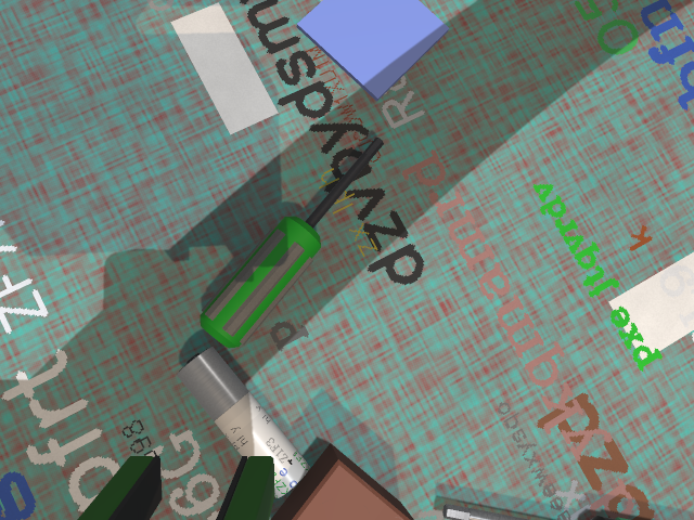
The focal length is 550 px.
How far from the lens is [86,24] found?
259 millimetres

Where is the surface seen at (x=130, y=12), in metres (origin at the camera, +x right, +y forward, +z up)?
(-0.103, 0.262, 0.118)

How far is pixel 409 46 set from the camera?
0.891 ft

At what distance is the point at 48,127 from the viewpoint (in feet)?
0.817

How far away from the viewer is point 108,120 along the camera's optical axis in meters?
0.252

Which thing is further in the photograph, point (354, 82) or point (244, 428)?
point (354, 82)

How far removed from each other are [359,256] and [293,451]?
0.294 ft

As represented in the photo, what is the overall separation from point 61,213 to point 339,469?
16.2 centimetres

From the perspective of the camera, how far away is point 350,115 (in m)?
0.266

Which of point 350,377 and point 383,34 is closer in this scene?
point 350,377

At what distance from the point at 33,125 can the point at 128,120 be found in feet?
0.136

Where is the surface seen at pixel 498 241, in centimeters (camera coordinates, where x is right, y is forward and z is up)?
(7.2, 26.4, 0.9)

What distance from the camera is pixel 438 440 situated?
0.805 ft

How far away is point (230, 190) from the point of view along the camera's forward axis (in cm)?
25.3

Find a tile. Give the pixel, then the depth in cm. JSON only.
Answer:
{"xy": [373, 38], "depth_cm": 27.0}

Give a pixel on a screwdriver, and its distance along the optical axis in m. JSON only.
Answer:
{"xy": [271, 269], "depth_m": 0.228}

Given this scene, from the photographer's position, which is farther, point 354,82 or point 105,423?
point 354,82

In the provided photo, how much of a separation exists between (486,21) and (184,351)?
21.9cm

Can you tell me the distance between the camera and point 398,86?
27.1cm

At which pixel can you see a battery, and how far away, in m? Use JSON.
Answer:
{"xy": [242, 417], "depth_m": 0.220}
